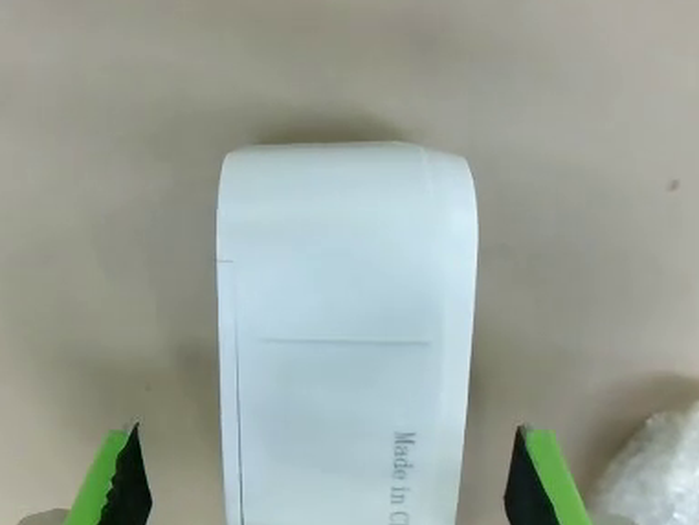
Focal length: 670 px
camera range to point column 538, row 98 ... 17.7 centimeters
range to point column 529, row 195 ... 18.3 centimeters
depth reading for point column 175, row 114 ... 18.1 centimeters
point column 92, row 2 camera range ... 17.5 centimeters
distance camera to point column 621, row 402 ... 19.3 centimeters
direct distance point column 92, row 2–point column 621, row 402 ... 19.9 centimeters
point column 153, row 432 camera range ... 20.1 centimeters
